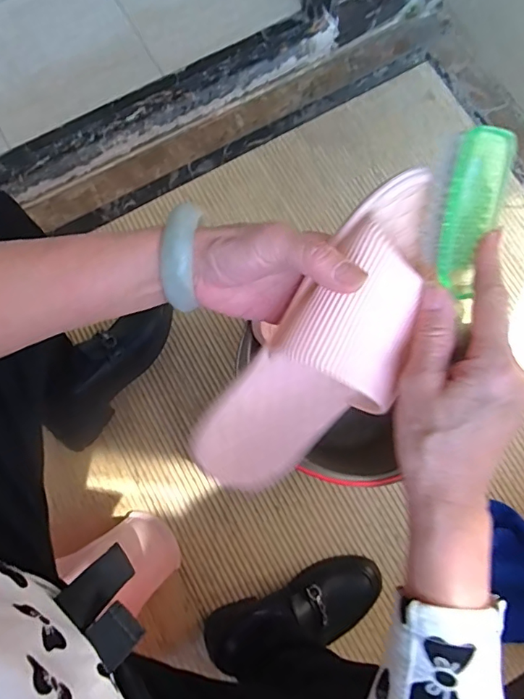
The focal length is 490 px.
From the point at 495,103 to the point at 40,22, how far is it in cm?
84.0

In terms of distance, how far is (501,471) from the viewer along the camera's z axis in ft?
2.363

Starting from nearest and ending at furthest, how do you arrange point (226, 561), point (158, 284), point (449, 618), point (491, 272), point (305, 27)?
point (449, 618) → point (491, 272) → point (158, 284) → point (226, 561) → point (305, 27)

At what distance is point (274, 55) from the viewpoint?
822 mm

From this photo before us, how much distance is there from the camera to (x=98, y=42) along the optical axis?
34.70 inches

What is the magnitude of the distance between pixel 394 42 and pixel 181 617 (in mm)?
1029

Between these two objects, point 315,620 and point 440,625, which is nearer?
point 440,625

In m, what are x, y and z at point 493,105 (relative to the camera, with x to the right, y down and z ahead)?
(0.410, -0.432, 0.862)

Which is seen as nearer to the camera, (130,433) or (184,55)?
(130,433)

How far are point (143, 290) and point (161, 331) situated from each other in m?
0.402

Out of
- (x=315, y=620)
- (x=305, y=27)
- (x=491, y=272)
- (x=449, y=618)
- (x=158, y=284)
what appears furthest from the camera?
(x=305, y=27)

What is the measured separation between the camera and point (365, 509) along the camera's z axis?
71.8 centimetres

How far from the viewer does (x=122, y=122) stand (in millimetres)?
796

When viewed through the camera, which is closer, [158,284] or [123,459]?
[158,284]

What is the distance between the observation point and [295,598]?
631 mm

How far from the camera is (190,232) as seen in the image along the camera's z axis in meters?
0.293

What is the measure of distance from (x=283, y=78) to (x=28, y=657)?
2.994ft

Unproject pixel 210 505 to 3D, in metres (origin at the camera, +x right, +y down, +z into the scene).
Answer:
(-0.077, 0.232, 0.722)

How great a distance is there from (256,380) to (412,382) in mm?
114

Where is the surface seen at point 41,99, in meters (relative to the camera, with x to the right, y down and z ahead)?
(-0.392, -0.444, 0.864)

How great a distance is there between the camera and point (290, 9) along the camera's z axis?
2.913 feet

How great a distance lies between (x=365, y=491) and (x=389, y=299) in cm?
50.9

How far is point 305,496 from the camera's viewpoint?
2.386ft
